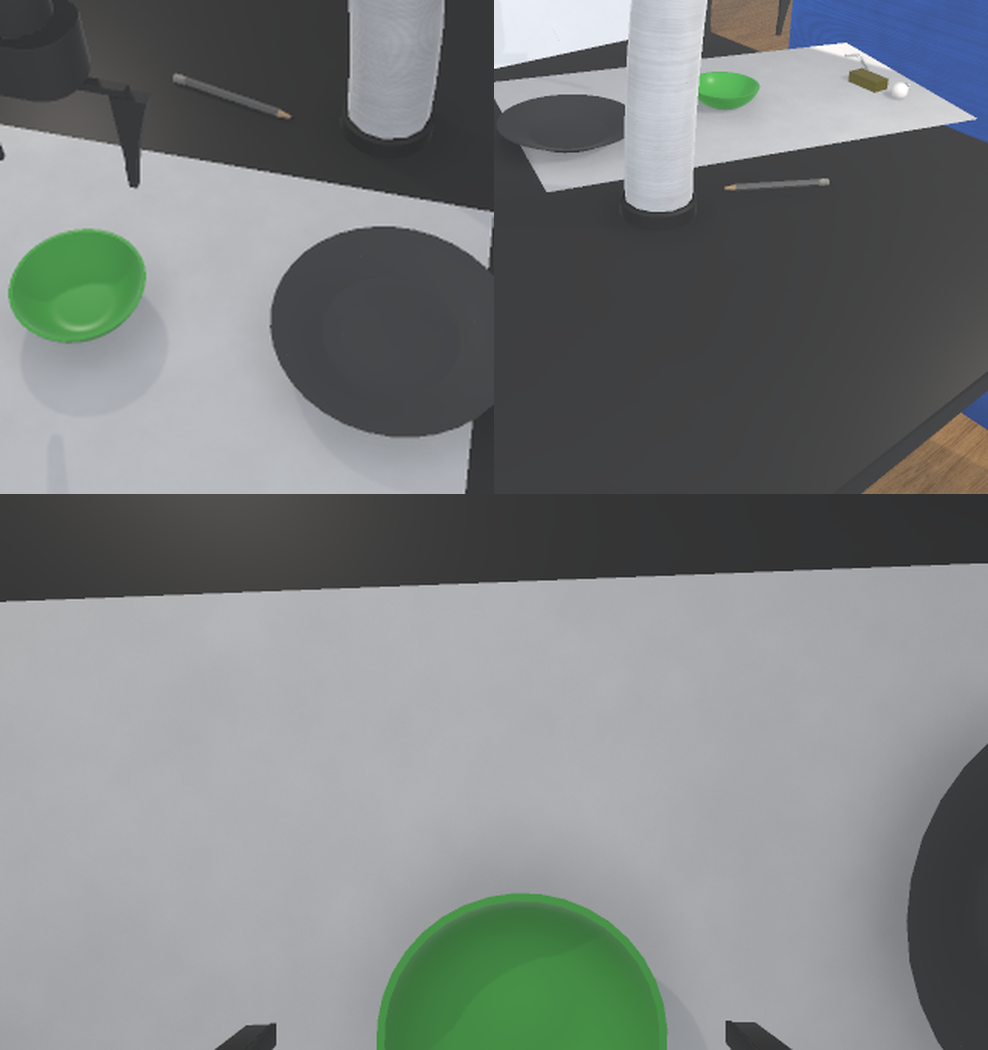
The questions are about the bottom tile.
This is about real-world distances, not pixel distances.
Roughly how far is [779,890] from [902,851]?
5.6 centimetres

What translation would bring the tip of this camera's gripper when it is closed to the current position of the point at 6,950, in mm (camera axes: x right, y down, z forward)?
(-209, 15, 115)

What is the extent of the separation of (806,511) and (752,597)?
0.142 ft

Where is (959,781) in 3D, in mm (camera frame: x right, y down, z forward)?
(183, 4, 232)

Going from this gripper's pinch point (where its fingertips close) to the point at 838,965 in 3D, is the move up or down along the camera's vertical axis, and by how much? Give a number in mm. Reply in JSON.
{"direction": "down", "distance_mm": 23}

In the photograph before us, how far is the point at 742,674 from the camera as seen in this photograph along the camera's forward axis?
25.2cm

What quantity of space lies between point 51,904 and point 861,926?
34.7 centimetres

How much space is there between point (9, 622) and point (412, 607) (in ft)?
0.56

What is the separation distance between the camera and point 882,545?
0.25 meters

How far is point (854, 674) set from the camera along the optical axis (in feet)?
0.83

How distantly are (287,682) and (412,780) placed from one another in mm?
67

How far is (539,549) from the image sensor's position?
0.25 m

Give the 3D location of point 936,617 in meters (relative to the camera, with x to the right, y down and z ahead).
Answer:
(0.189, -0.066, 0.252)

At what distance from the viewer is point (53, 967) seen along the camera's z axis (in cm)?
25.2

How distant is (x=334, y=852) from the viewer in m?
0.25

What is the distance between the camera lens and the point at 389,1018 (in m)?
0.23

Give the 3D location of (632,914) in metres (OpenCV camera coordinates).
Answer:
(0.059, 0.061, 0.253)

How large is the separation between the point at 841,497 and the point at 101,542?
0.32 m

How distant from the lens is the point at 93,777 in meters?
0.25

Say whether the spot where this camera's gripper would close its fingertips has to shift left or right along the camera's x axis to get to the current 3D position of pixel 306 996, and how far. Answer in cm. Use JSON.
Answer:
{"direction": "left", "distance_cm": 8.2}

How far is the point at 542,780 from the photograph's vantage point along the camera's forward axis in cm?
25.2

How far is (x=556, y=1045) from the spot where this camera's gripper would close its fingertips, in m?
0.13
